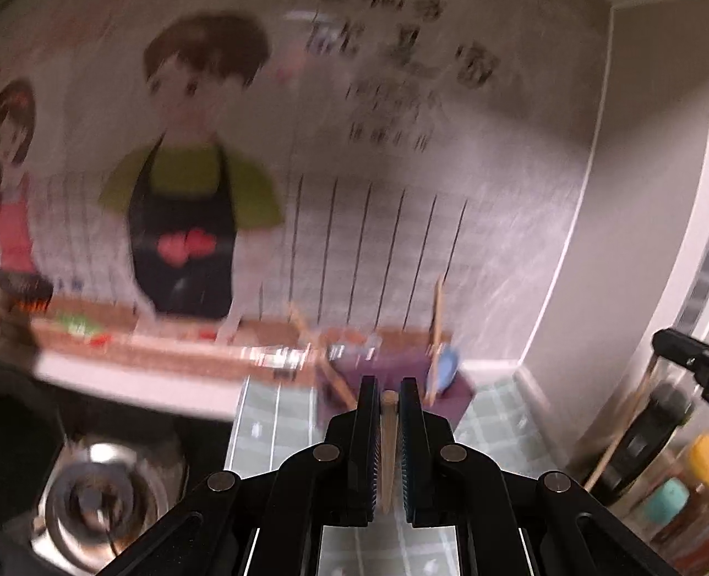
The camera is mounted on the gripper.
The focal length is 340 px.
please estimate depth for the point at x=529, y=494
Approximately 60 mm
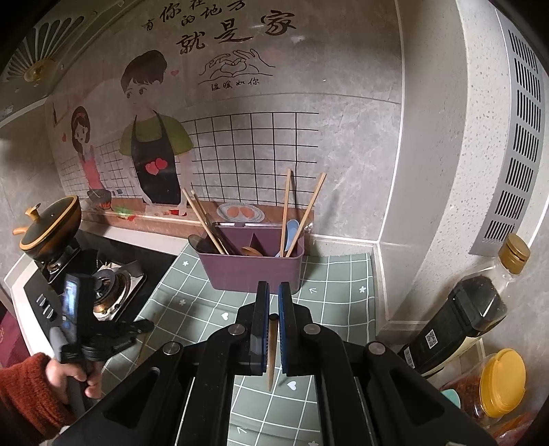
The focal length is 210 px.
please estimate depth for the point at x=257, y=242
Approximately 413 mm
